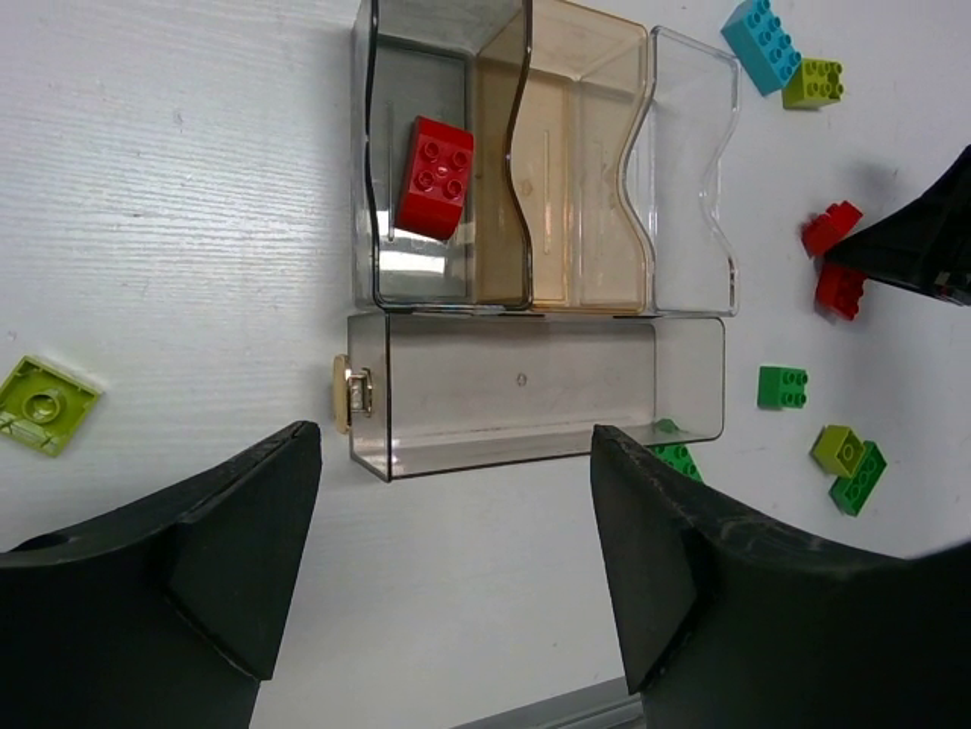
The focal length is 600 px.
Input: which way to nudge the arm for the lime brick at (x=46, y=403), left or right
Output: Left.
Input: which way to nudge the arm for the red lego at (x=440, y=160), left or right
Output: Left.
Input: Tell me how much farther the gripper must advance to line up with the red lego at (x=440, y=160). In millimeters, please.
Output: Approximately 209 millimeters.
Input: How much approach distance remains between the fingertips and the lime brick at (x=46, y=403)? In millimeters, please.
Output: Approximately 69 millimeters.
